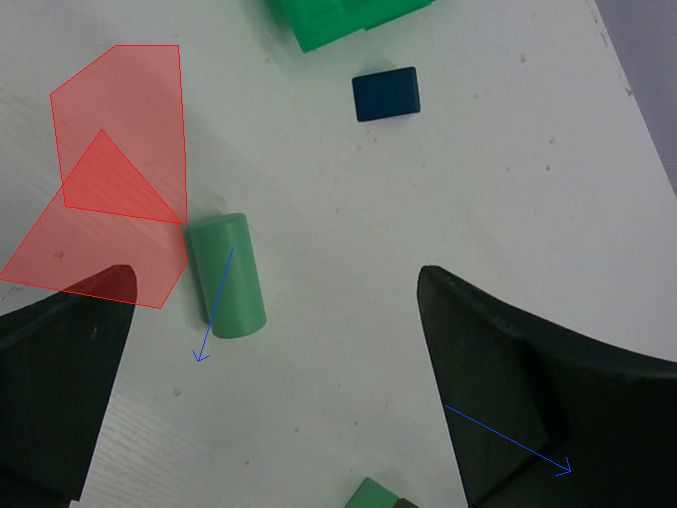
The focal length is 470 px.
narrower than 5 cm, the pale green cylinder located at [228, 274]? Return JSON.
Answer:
{"value": true}
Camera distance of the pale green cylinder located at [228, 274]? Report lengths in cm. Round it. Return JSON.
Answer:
{"value_cm": 23}
